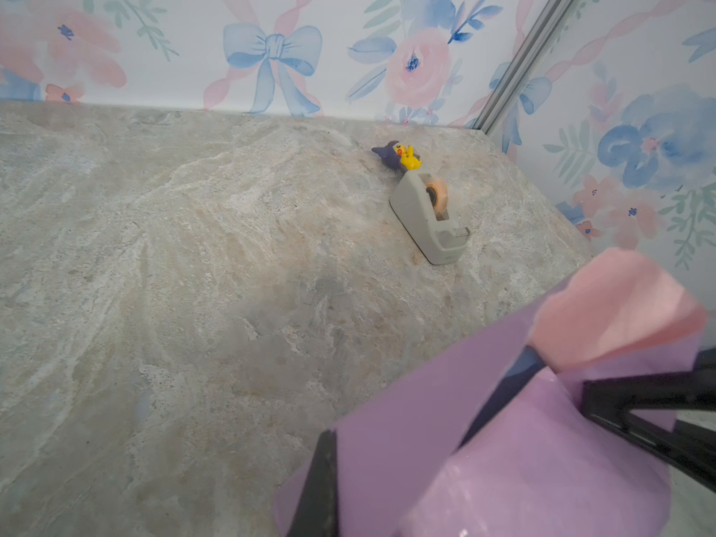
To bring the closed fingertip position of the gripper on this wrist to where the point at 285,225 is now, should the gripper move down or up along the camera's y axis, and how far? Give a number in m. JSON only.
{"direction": "up", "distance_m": 0.099}

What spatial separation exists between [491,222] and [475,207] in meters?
0.033

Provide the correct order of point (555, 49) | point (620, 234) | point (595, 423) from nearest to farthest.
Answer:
point (595, 423) < point (620, 234) < point (555, 49)

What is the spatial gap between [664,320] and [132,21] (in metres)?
0.535

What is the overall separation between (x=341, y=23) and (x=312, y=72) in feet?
0.244

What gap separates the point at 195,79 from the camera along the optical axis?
1.369 ft

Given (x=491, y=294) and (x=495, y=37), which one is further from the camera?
(x=495, y=37)

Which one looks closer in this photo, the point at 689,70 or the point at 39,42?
the point at 39,42

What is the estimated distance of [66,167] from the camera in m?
0.292

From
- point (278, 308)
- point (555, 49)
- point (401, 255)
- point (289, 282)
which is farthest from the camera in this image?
point (555, 49)

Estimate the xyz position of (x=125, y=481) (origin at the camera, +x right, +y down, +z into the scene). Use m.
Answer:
(-0.147, 0.125, 0.177)

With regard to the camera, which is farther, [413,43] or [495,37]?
[495,37]

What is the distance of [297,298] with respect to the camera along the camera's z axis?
29.5 cm

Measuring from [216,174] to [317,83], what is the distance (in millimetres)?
256

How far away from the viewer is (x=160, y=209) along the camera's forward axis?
302 mm

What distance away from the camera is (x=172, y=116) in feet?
1.281

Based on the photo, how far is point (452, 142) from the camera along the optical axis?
62.6cm

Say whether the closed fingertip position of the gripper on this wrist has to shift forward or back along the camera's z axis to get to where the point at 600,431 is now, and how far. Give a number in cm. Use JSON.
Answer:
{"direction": "forward", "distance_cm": 5.6}

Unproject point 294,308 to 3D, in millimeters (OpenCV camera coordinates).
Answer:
(-63, 37, 287)

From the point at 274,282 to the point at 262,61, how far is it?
338 millimetres

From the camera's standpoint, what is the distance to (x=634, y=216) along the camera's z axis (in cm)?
55.8

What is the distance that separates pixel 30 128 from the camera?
30.4cm

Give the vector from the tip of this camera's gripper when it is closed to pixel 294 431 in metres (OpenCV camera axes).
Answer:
(-0.042, 0.064, 0.133)

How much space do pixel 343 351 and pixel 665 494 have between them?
0.206m

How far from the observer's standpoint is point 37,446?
6.74 inches

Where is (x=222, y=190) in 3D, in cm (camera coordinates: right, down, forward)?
(-16.0, -8.5, 34.5)

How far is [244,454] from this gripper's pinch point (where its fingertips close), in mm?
154
